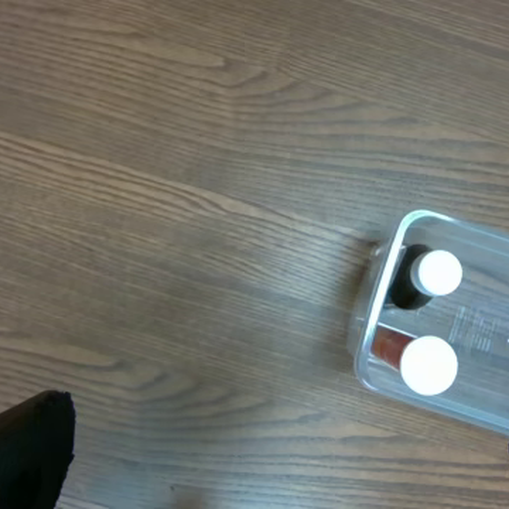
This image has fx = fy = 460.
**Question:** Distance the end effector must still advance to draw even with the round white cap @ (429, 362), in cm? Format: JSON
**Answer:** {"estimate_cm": 14.6}

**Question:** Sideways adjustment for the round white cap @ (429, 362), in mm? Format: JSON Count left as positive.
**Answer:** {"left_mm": -82}

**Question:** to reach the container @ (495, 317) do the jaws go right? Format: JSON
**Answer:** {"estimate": true}

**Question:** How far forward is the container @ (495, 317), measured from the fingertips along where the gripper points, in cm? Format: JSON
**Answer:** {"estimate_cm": 28.4}

